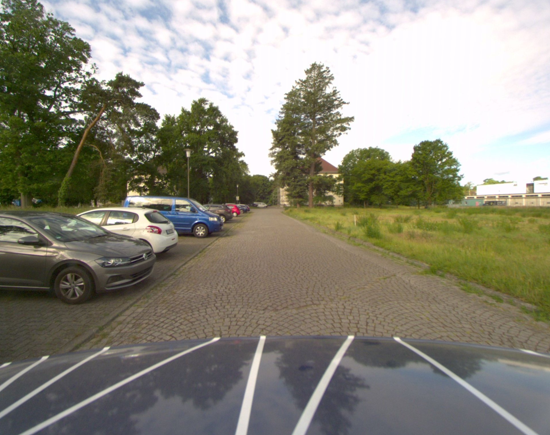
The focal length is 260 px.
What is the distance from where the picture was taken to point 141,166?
4325 centimetres

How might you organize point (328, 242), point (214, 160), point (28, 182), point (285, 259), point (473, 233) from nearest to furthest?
1. point (285, 259)
2. point (328, 242)
3. point (473, 233)
4. point (28, 182)
5. point (214, 160)

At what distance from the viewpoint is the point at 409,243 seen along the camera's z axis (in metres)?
9.81

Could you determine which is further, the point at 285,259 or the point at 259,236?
the point at 259,236

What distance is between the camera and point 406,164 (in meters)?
51.9

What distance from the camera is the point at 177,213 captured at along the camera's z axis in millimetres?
12566

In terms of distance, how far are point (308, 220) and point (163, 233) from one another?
17258mm

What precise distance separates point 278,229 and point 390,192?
4118cm

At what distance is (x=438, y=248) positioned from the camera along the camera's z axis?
8.86 metres

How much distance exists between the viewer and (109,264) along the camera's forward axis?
4186mm

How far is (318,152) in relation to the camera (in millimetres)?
48594

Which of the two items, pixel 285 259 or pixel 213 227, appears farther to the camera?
pixel 213 227

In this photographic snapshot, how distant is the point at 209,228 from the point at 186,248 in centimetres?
207

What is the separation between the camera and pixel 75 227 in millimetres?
5272

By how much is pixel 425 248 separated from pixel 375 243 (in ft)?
7.15

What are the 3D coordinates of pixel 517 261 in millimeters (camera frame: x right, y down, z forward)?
(6810, 1221, 7706)

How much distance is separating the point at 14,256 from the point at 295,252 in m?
6.91

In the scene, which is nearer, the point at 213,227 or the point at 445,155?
the point at 213,227

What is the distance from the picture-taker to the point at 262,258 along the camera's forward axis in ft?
26.5

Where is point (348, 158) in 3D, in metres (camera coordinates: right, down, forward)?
(21.66, -17.49, 76.90)

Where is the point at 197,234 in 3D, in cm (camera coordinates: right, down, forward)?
(-364, 78, 1209)

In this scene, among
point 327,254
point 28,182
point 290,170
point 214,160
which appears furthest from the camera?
point 214,160

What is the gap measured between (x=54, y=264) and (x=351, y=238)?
10558 mm
